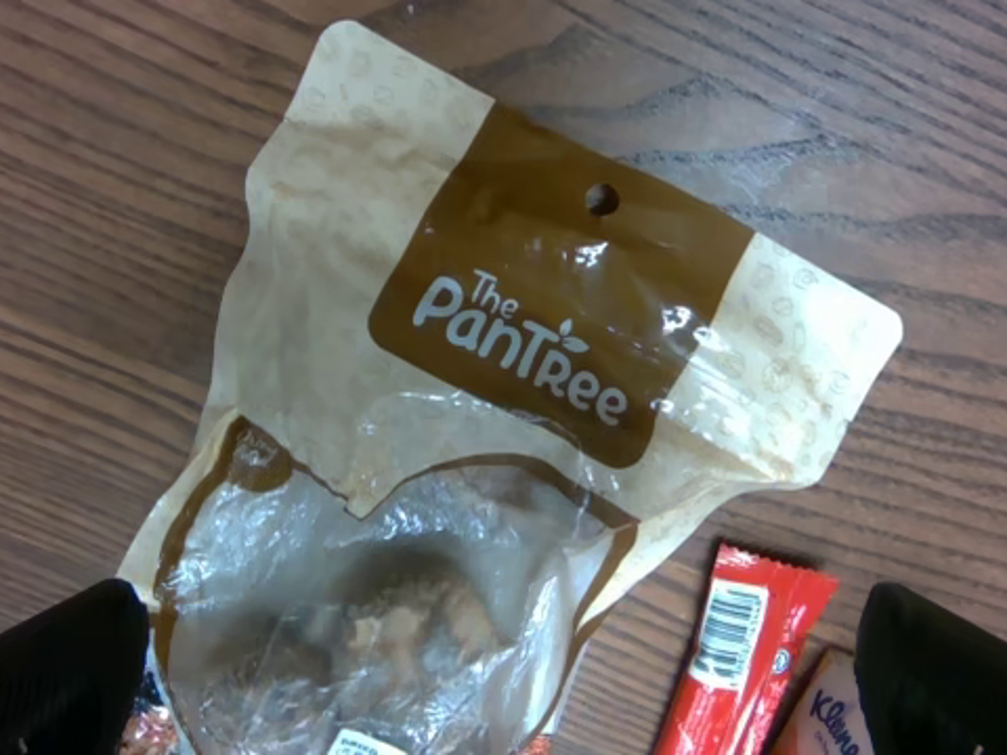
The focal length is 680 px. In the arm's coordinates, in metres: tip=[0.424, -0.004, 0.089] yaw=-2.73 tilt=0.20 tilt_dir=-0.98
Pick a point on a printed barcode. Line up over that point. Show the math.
Printed barcode: pixel (735, 607)
Where the gripper would land: (499, 450)
Gap right in the picture ≈ 0.066 m
Gap up in the picture ≈ -0.052 m
Picture right, in the arm's axes = (cos(yaw), sin(yaw)) = (cos(-2.73), sin(-2.73)) = (-0.916, -0.400)
Picture up, in the arm's axes = (-sin(yaw), cos(yaw)) = (0.400, -0.916)
Move = gap right × picture right + gap up × picture up = 0.066 × (-0.916, -0.400) + (-0.052) × (0.400, -0.916) = (-0.081, 0.021) m
New position = tip + move = (0.424, -0.004) + (-0.081, 0.021) = (0.343, 0.017) m
Distance to move = √((-0.081)² + 0.021²) = 0.084 m
Lined up before the move (within 0.02 m)? 0.084 ≥ 0.02, so no
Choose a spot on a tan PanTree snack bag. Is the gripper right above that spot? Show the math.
Tan PanTree snack bag: pixel (536, 359)
Where the gripper would land: (499, 450)
Gap right in the picture ≈ 0.007 m
Gap up in the picture ≈ 0.022 m
Picture right, in the arm's axes = (cos(yaw), sin(yaw)) = (cos(-2.73), sin(-2.73)) = (-0.916, -0.400)
Picture up, in the arm's axes = (-sin(yaw), cos(yaw)) = (0.400, -0.916)
Move = gap right × picture right + gap up × picture up = 0.007 × (-0.916, -0.400) + 0.022 × (0.400, -0.916) = (0.002, -0.023) m
New position = tip + move = (0.424, -0.004) + (0.002, -0.023) = (0.426, -0.027) m
Distance to move = √(0.002² + (-0.023)²) = 0.023 m
Lined up (within 0.02 m)? 0.023 ≥ 0.02, so no
